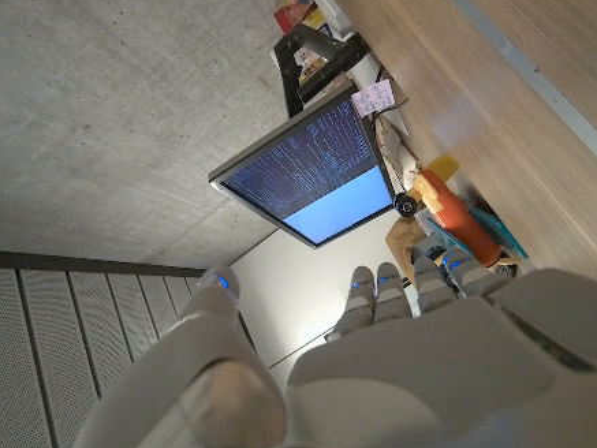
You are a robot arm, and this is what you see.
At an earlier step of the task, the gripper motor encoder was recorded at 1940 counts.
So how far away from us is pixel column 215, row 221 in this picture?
1983 mm

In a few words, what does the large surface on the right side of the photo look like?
A light wood-grain surface

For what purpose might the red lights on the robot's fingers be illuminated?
The lights on the robot's fingers are blue, not red, and their purpose is not evident from the photo.

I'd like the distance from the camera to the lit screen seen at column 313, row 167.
771 mm

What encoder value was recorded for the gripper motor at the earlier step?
The gripper motor encoder was recorded at 1940 counts.

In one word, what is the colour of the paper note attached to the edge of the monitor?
Pink

